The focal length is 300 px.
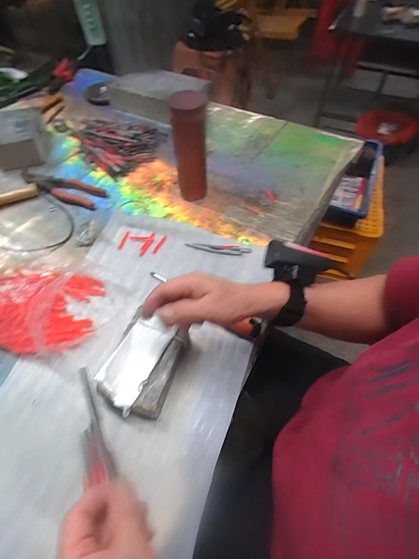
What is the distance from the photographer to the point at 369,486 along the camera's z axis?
205 mm

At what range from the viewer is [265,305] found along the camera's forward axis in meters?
0.312

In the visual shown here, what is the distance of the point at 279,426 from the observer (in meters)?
0.446

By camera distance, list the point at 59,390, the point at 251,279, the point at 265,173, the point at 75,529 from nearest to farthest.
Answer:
the point at 75,529 → the point at 59,390 → the point at 251,279 → the point at 265,173

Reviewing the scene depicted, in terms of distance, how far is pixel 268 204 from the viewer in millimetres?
597

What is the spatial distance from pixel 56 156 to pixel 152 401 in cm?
62.5

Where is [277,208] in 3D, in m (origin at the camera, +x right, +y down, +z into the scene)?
(0.135, -0.141, 0.592)

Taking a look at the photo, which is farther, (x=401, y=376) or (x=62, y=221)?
(x=62, y=221)

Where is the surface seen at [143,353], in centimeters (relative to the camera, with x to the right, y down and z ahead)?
(-8.3, 9.3, 37.5)

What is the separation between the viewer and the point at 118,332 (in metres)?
0.446

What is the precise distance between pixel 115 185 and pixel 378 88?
219.9cm

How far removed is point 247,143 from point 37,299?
575mm

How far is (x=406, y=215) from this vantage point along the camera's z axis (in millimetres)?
1412

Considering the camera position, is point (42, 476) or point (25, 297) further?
point (25, 297)

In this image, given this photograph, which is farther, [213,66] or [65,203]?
[213,66]

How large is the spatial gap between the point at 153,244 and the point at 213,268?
0.396ft

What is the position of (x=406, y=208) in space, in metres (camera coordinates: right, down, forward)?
(0.926, -0.334, 1.406)

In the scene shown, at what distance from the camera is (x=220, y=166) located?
0.673 m

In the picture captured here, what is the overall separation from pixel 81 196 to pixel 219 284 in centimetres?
44.0

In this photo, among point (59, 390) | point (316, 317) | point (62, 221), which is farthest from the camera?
point (62, 221)

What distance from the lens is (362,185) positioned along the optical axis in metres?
1.059

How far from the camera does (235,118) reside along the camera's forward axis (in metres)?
0.790

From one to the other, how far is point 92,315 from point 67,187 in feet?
1.069
